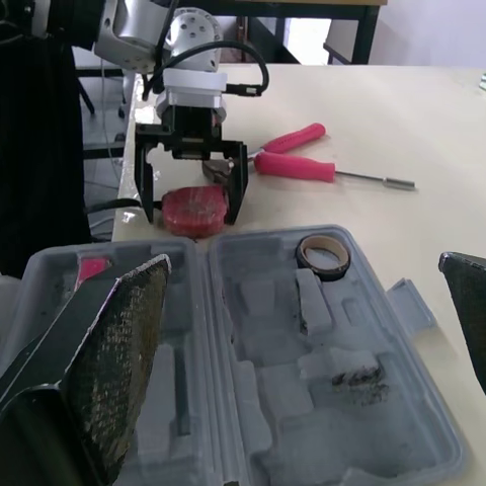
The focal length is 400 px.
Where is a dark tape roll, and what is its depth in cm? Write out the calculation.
Location: (320, 242)
Edges: (299, 242), (346, 270)
Size in pixels = sqrt((346 - 299)^2 + (270 - 242)^2) = 55 px
Physical size ≈ 4.4 cm
Distance from the camera = focal length * physical size / size in pixels = 400 * 4.4 / 55 = 32.0 cm
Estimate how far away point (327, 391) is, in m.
0.237
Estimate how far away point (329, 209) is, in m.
0.397
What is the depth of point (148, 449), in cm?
19.9
